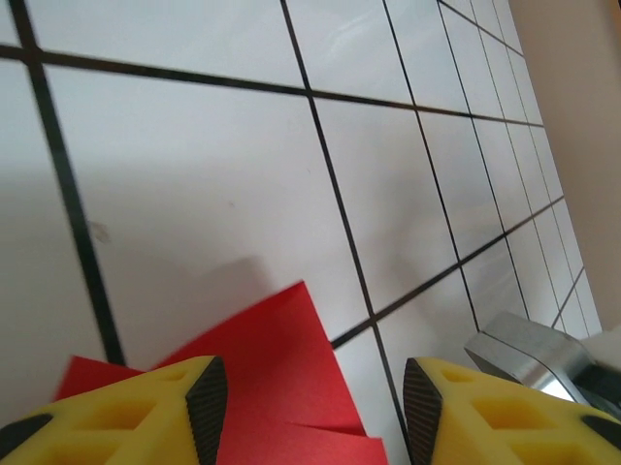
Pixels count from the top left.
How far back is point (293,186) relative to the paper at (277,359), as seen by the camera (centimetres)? 2.2 centimeters.
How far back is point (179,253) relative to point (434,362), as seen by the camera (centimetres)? 2.2 centimeters.
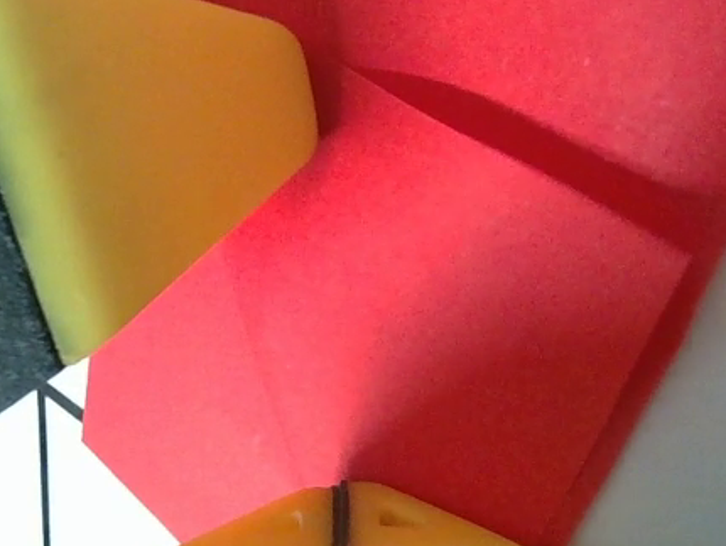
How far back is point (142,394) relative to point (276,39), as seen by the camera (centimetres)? 5.1 centimeters.
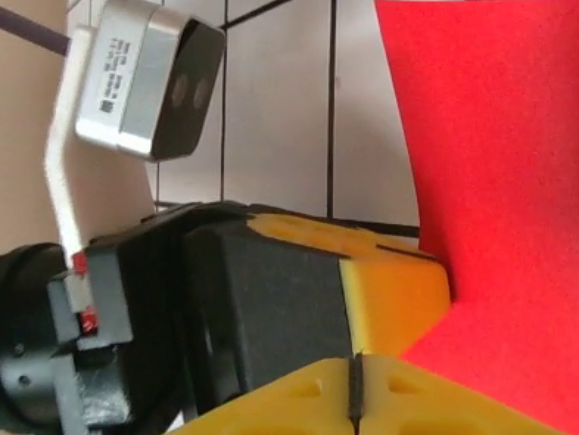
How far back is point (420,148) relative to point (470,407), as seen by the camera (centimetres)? 9.8 centimeters.
